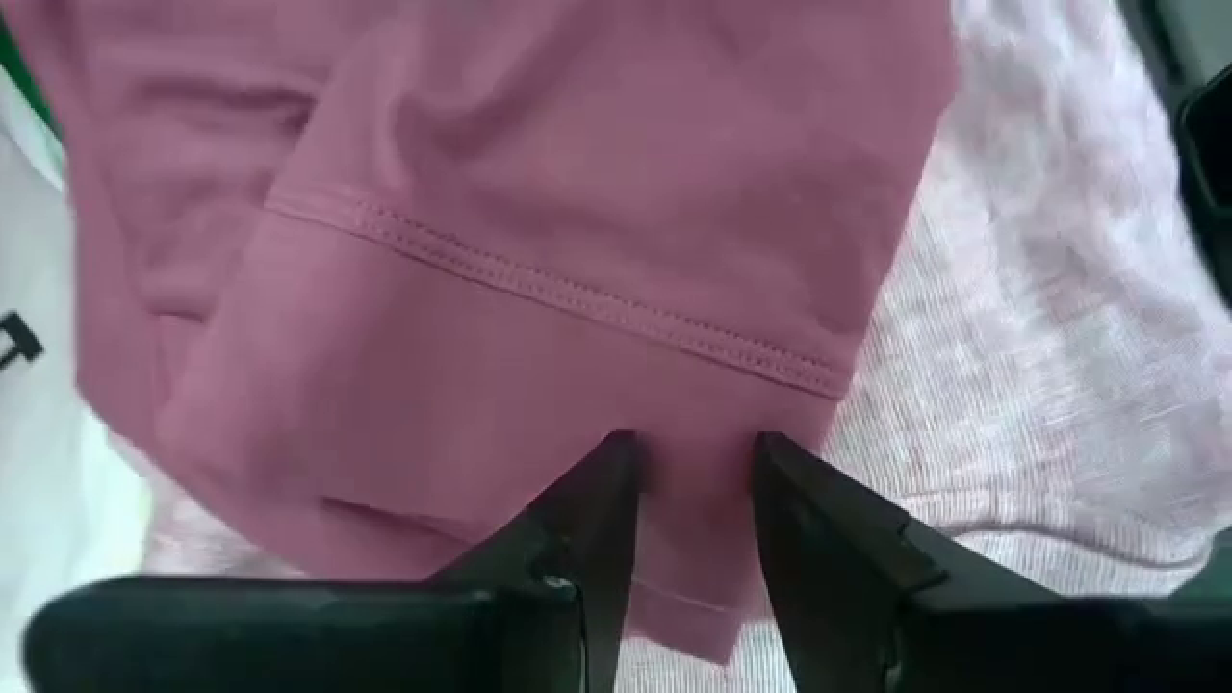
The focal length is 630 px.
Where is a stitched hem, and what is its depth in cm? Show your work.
Pixel: (318, 203)
Edges: (275, 190), (843, 386)
Size in the image = sqrt((843 - 275)**2 + (386 - 190)**2) = 601 px
True size ~ 10.1 cm
Depth = focal length * true size / size in the image = 630 * 10.1 / 601 = 10.6 cm
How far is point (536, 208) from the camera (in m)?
0.104
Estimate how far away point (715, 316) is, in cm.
10.4
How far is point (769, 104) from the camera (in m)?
0.106
